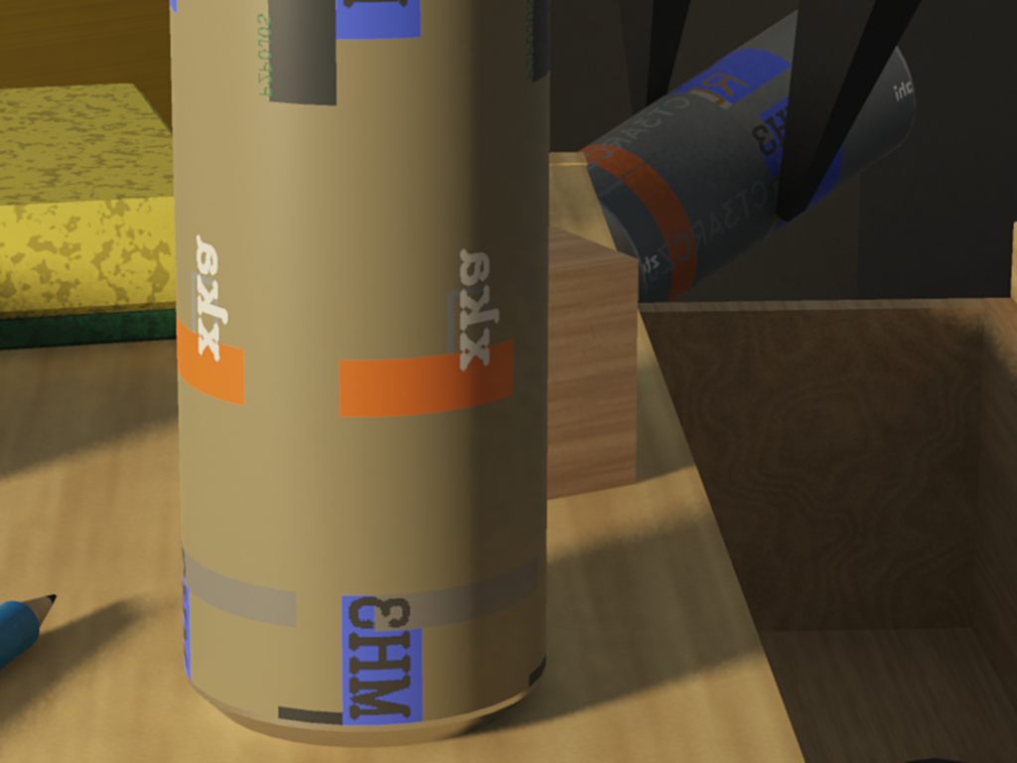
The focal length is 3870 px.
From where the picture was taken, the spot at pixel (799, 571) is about 913 mm away.
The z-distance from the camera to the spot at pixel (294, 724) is 545 mm.
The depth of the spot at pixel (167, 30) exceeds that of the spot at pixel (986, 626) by 1388 mm.
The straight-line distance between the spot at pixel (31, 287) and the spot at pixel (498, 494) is 222 mm.
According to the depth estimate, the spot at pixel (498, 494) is 542 mm from the camera.
